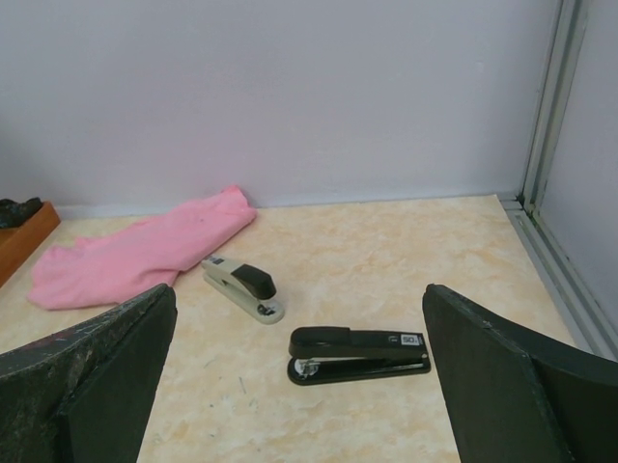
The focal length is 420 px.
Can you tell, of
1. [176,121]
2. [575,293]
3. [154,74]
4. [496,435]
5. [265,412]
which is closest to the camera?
[496,435]

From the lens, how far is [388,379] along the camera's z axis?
453 mm

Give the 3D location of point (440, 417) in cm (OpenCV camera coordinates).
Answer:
(13.1, 18.5, 41.1)

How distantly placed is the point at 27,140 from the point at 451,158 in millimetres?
764

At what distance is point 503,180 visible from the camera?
2.414 ft

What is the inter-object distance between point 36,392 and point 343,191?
716 millimetres

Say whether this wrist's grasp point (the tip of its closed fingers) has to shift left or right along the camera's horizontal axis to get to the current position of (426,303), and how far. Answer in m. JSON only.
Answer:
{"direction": "right", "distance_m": 0.044}

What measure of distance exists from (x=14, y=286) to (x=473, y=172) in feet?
2.592

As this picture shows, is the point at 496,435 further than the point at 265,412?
No

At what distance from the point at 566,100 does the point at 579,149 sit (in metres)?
0.084

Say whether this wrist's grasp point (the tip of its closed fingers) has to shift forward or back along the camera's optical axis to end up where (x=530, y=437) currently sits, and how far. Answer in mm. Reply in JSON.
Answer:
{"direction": "back", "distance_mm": 70}

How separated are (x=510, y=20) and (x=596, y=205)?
289mm

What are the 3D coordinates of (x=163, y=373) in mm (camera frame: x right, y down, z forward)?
(-173, 169, 494)

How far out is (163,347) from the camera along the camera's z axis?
13.6 cm

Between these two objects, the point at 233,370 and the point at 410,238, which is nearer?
the point at 233,370

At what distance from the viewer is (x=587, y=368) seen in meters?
0.072

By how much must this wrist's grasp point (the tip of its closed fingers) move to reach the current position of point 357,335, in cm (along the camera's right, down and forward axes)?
(5.4, 8.9, 29.3)

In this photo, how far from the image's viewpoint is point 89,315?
1.938ft

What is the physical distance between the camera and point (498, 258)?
23.11 inches

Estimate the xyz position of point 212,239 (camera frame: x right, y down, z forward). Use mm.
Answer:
(-153, 13, 667)

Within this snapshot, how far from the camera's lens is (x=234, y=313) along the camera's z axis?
1.841ft

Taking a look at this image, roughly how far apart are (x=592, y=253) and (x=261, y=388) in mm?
475

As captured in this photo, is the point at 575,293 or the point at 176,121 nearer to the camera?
the point at 575,293

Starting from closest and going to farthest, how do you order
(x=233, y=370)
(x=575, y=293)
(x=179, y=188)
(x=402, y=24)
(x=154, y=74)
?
(x=233, y=370) < (x=575, y=293) < (x=402, y=24) < (x=154, y=74) < (x=179, y=188)

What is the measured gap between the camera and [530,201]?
0.727 m

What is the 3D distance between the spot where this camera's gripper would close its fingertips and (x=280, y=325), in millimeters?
400

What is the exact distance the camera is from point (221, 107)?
0.698 meters
